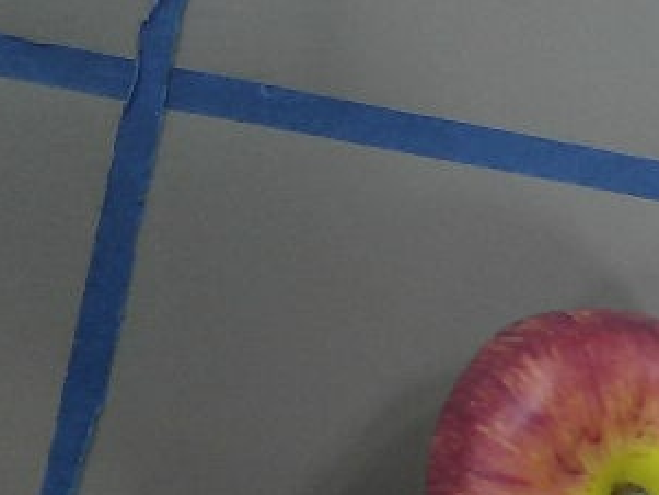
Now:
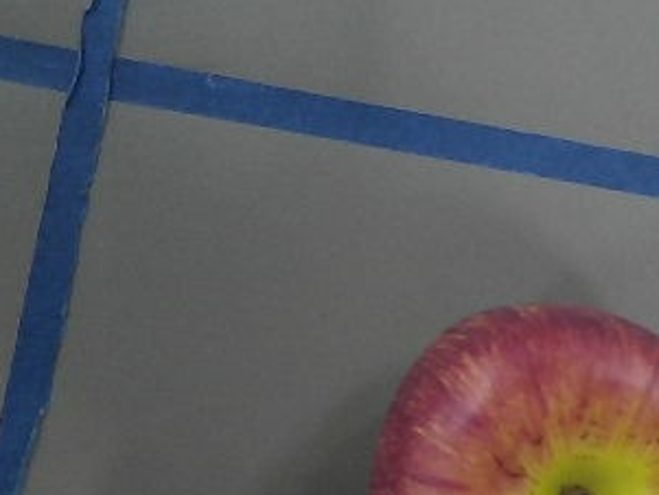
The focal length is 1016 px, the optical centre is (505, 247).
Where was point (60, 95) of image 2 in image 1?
[117, 103]
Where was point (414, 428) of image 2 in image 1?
[476, 426]
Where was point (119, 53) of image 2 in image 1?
[175, 63]
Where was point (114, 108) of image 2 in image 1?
[171, 116]
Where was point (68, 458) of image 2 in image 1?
[124, 456]
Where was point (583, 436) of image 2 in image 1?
[638, 435]
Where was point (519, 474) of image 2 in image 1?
[578, 470]
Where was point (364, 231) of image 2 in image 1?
[411, 236]
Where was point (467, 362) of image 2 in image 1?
[527, 363]
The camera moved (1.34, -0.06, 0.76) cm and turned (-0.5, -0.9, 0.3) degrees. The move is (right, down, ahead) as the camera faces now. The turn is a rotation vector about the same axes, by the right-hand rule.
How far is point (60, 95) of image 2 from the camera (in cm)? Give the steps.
In image 1: (117, 103)
Lens distortion: small
With the camera's turn undone = (117, 103) rotated by (0.5, 0.9, -0.3) degrees = (134, 97)
Shift in x = 134 - 60 = 74 px
Pixels from centre = 134 - 505 = -371 px
Depth = (focal length * move right - pixels from centre * move ahead) / shift = (1016 * 1.34 - (-371) * 0.76) / 74 = (1361.44 - (-281.96)) / 74 = 1643.4 / 74 = 22.2 cm
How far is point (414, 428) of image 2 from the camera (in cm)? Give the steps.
In image 1: (476, 426)
Lens distortion: small
With the camera's turn undone = (476, 426) rotated by (0.5, 0.9, -0.3) degrees = (493, 417)
Shift in x = 493 - 414 = 79 px
Pixels from centre = 493 - 505 = -12 px
Depth = (focal length * move right - pixels from centre * move ahead) / shift = (1016 * 1.34 - (-12) * 0.76) / 79 = (1361.44 - (-9.12)) / 79 = 1370.56 / 79 = 17.3 cm
